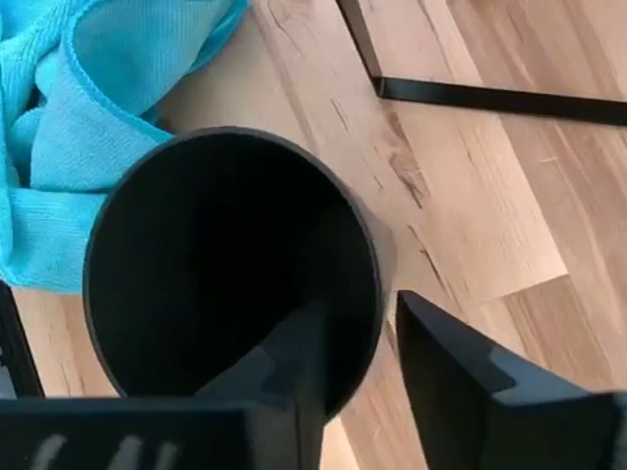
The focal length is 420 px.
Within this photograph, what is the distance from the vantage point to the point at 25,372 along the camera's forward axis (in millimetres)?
285

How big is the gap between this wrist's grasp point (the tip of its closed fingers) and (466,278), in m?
0.115

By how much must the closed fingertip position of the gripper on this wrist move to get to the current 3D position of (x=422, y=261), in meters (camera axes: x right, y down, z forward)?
(0.041, -0.005, 0.103)

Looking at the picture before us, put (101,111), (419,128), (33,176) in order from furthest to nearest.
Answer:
(33,176) → (419,128) → (101,111)

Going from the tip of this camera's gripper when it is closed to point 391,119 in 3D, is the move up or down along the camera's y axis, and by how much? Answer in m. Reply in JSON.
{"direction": "up", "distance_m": 0.078}

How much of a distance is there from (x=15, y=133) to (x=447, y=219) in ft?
0.805

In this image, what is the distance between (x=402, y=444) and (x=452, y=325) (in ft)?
0.528

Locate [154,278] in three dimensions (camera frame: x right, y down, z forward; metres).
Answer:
(-0.046, 0.013, 0.124)

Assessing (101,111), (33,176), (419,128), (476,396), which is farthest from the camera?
(33,176)

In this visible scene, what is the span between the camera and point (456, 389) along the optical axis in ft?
0.224

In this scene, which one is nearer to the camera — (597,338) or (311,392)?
(311,392)

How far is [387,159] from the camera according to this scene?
0.217 metres

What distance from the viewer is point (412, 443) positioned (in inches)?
8.39

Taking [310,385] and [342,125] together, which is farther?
[342,125]

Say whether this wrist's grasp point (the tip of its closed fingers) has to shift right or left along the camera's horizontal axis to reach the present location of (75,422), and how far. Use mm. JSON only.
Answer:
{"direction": "left", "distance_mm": 34}

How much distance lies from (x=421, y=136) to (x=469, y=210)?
44 mm

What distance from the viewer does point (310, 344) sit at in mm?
74

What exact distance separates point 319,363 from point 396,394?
6.16 inches

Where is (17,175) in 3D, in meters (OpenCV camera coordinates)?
(-0.171, -0.034, 0.250)

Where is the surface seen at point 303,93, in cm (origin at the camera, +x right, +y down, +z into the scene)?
(-0.5, -7.7, 23.0)

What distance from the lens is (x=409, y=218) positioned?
0.701 ft

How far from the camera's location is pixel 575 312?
19.3 cm

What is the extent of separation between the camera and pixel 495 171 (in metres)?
0.203

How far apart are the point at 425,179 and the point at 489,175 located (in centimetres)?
3.1

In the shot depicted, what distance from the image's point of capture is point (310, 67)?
229 millimetres

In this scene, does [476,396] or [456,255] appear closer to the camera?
[476,396]

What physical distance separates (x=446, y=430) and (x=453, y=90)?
17.7 centimetres
